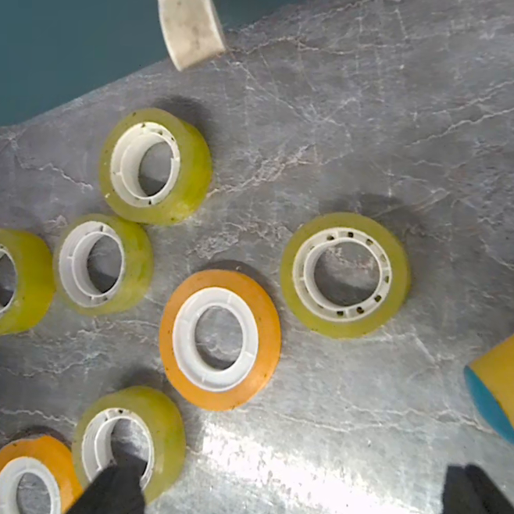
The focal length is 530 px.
A gripper closing on the yellow-green tape roll at pixel (149,127) needs an opening of about 51 mm.
Judging by eye, the yellow-green tape roll at pixel (149,127) is 235 mm from the camera.
